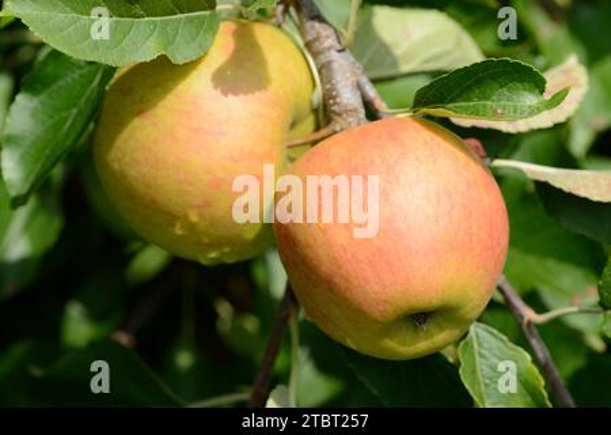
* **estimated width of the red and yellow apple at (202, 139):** 8 centimetres
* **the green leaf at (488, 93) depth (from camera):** 46 centimetres
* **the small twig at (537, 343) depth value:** 51 centimetres
